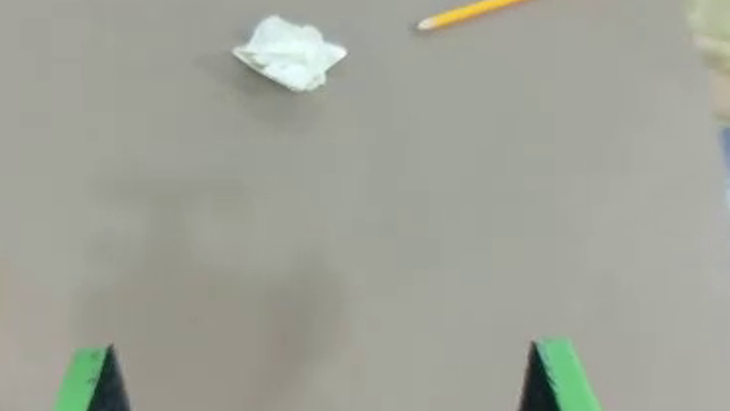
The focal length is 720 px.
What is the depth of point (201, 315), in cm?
43.7
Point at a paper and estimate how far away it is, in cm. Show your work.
Pixel: (288, 54)
Edges: (255, 29), (325, 76)
Apparent size = sqrt((325 - 255)^2 + (76 - 29)^2) = 84 px
True size ≈ 5.6 cm
Depth = focal length * true size / apparent size = 720 * 5.6 / 84 = 48.0 cm
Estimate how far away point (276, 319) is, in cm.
44.7
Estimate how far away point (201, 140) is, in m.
0.454
